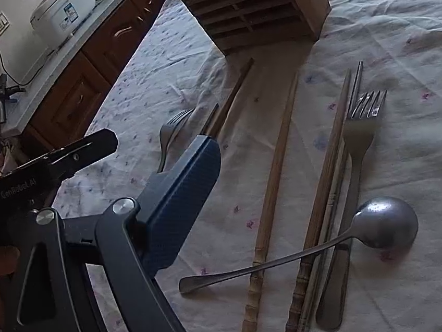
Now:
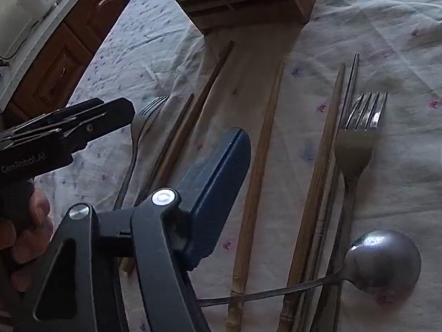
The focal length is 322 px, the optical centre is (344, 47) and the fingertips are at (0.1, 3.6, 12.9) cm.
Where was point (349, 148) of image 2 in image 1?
[355, 135]
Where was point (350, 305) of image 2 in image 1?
[358, 263]
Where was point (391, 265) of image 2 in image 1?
[392, 228]
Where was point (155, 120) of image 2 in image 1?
[182, 128]
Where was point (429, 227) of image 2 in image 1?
[424, 193]
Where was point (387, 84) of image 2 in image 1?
[386, 83]
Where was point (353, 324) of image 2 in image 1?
[361, 280]
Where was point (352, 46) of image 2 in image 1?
[356, 56]
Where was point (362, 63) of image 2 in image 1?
[365, 69]
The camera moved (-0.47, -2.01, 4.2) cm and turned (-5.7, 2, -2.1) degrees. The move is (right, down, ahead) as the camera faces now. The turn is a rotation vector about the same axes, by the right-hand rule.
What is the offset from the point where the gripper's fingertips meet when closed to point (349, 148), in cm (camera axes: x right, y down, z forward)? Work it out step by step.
Same point in image 1: (355, 135)
Lens distortion: small
Without the rotation = (355, 135) rotated by (5.7, -2, 2.1) degrees = (341, 101)
Shift in y = 101 − 148 = -47 px
Pixels from centre = 101 − 47 = 54 px
Depth = (focal length × move down − pixels from centre × move ahead) ÷ shift = (322 × (-2.01) − 54 × 4.2) ÷ (-47) = (-647.22 − 226.8) ÷ (-47) = -874.02 ÷ (-47) = 18.6 cm
Right of the camera ≈ 0.3 cm
Down from the camera ≈ 6.0 cm
From the fingertips = (right, down, depth) − fingertips = (0.3, 6.0, 18.6) − (0.1, 3.6, 12.9) = (0.2, 2.4, 5.7) cm
Would the fingertips close on that exact spot? no
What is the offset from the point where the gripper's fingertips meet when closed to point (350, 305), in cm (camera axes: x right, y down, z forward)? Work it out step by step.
Same point in image 1: (358, 263)
Lens distortion: too large to triangulate
Estimated depth ≈ 12.0 cm
Right of the camera ≈ 0.3 cm
Down from the camera ≈ 12.6 cm
From the fingertips = (right, down, depth) − fingertips = (0.3, 12.6, 12.0) − (0.1, 3.6, 12.9) = (0.2, 9.0, -0.9) cm
Would the fingertips close on that exact spot? no
